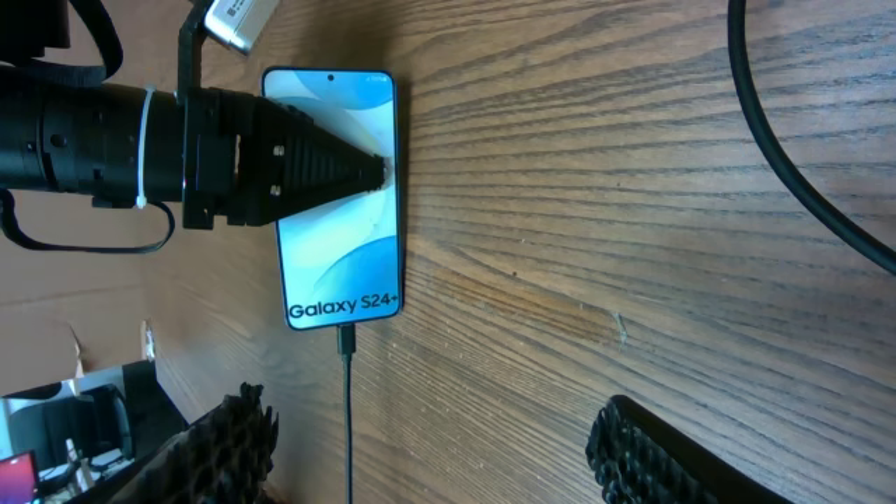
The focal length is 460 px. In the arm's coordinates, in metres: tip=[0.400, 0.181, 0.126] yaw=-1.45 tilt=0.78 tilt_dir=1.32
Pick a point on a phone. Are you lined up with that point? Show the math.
Phone: at (338, 238)
Going straight down, the gripper lands at: (661, 292)
Error right in the picture ≈ -0.176 m
Error up in the picture ≈ 0.009 m
Picture right, in the arm's axes = (cos(yaw), sin(yaw)) = (cos(-1.45), sin(-1.45)) = (0.121, -0.993)
Picture up, in the arm's axes = (-sin(yaw), cos(yaw)) = (0.993, 0.121)
Move = error right × picture right + error up × picture up = -0.176 × (0.121, -0.993) + 0.009 × (0.993, 0.121) = (-0.012, 0.176) m
Goal = tip + move = (0.400, 0.181) + (-0.012, 0.176) = (0.388, 0.357) m
Distance to move = √((-0.012)² + 0.176²) = 0.176 m
Lined up (within 0.02 m)? 0.176 ≥ 0.02, so no
